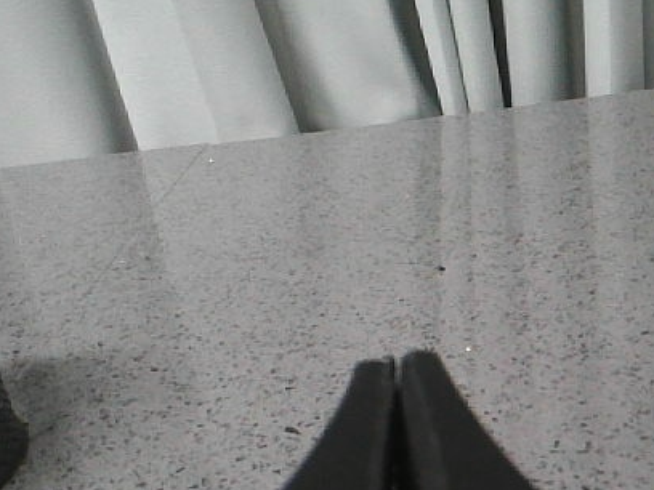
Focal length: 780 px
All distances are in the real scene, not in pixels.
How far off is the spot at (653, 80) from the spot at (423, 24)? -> 0.184 m
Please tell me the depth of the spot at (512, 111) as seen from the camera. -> 0.563 m
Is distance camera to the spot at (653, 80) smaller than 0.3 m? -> No
